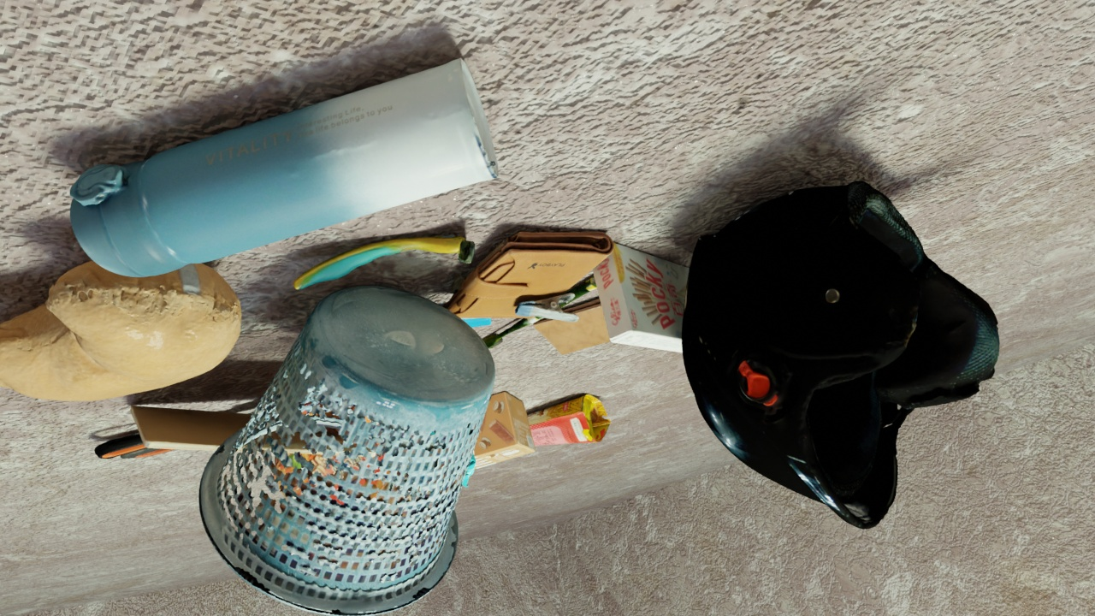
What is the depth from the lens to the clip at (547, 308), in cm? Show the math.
Edges: (516, 306), (574, 299)
True span across the line of sight ≈ 5.1 cm
Span in pixels = √((574 - 516)² + (306 - 299)²) = 58 px
Focal length ≈ 780 px
Distance from the camera = focal length · true span / span in pixels = 780 · 5.1 / 58 = 68.6 cm
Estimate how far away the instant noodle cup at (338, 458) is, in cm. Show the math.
Edges: (267, 436), (383, 457)
True span across the line of sight ≈ 14.1 cm
Span in pixels = √((383 - 267)² + (457 - 436)²) = 118 px
Distance from the camera = focal length · true span / span in pixels = 780 · 14.1 / 118 = 93.2 cm
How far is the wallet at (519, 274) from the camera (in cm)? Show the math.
Edges: (450, 311), (605, 232)
True span across the line of sight ≈ 14.9 cm
Span in pixels = √((605 - 450)² + (311 - 232)²) = 174 px
Distance from the camera = focal length · true span / span in pixels = 780 · 14.9 / 174 = 66.8 cm
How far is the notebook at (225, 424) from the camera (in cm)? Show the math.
Edges: (138, 430), (305, 441)
True span across the line of sight ≈ 16.7 cm
Span in pixels = √((305 - 138)² + (441 - 430)²) = 167 px
Distance from the camera = focal length · true span / span in pixels = 780 · 16.7 / 167 = 78.0 cm
